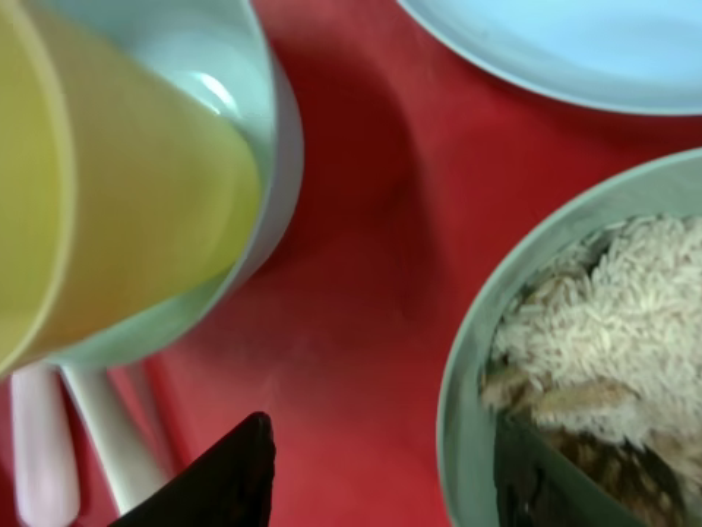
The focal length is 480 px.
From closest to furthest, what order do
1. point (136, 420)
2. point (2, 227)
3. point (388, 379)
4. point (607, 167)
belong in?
point (2, 227) < point (607, 167) < point (388, 379) < point (136, 420)

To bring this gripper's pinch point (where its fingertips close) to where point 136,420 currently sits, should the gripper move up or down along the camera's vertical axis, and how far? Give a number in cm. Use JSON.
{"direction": "down", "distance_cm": 2.2}

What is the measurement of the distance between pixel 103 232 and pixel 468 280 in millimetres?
101

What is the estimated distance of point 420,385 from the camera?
15.1cm

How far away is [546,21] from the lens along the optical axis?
0.424ft

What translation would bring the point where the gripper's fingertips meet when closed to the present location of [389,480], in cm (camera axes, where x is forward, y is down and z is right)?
(6.3, 3.8, 0.7)

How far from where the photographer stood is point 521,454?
0.075m

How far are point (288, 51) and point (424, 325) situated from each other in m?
0.099

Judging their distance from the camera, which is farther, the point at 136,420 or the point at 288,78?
the point at 136,420

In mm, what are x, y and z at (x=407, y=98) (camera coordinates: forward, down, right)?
(145, -51, 18)

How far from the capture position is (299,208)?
0.159 metres

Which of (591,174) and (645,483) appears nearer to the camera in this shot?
(645,483)

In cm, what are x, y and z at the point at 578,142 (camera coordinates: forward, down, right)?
(13.2, -3.5, 6.6)

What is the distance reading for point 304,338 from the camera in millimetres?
162

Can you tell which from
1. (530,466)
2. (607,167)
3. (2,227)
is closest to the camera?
(530,466)

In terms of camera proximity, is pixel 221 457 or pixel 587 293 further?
pixel 587 293

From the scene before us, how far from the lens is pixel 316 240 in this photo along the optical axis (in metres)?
0.158

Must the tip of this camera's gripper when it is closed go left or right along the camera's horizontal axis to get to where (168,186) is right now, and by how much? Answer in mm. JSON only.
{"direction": "left", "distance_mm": 42}

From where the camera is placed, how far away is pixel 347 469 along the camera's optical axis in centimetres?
16.2

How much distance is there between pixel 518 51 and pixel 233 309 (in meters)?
0.122

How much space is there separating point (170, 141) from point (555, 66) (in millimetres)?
103

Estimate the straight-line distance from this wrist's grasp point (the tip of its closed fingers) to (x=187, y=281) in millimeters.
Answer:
59

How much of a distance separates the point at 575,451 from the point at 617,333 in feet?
0.103

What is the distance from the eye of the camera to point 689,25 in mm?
119

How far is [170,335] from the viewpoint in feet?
0.411

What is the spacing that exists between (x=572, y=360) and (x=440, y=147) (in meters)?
0.072

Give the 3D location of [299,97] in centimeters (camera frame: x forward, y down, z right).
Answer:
(15.5, -5.4, -1.7)
